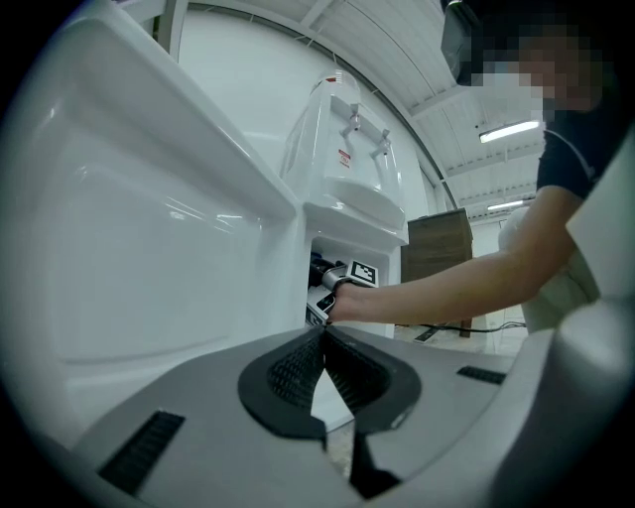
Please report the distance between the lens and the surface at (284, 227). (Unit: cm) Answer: 18.3
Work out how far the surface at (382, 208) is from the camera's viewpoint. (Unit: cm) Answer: 26.1
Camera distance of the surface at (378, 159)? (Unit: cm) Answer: 37.9
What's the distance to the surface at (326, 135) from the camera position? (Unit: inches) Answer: 9.7
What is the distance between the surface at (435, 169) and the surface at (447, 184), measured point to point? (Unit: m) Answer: 0.678
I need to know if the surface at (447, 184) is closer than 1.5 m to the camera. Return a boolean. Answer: False
